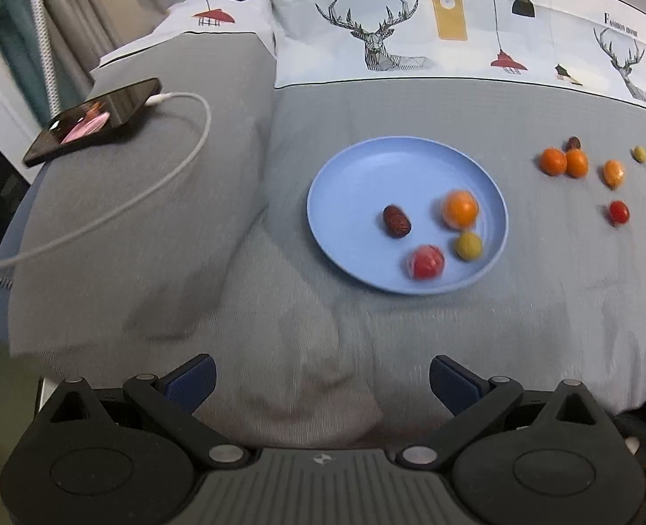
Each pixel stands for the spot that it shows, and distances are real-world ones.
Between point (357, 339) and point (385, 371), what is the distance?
35 millimetres

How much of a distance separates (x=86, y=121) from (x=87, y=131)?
2.7cm

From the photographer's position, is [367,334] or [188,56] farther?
[188,56]

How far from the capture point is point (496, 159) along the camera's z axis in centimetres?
35.1

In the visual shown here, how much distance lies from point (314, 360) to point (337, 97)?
38.9cm

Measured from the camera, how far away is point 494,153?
35.7 cm

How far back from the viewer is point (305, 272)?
29.8 cm

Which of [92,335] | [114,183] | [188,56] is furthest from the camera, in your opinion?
[188,56]

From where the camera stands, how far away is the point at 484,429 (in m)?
0.064

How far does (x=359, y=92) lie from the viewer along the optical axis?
45.1 centimetres

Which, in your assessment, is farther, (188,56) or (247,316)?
(188,56)

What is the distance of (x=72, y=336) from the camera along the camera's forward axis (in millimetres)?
144

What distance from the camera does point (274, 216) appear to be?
34.1 cm

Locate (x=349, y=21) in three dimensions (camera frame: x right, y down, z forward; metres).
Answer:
(0.047, -0.447, 0.491)

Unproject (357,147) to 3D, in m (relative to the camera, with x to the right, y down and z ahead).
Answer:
(0.038, -0.127, 0.348)

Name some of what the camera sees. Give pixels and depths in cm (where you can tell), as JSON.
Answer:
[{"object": "brown date", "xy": [396, 221], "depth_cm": 29.3}, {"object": "white charging cable", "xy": [174, 173]}, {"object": "dark date", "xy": [574, 143], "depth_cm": 33.5}, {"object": "yellow-green fruit", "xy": [469, 246], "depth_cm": 27.4}, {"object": "blue plate", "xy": [357, 172], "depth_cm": 34.7}, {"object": "small green fruit", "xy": [640, 153]}]

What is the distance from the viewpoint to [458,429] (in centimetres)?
6.5

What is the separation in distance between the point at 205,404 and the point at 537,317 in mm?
275
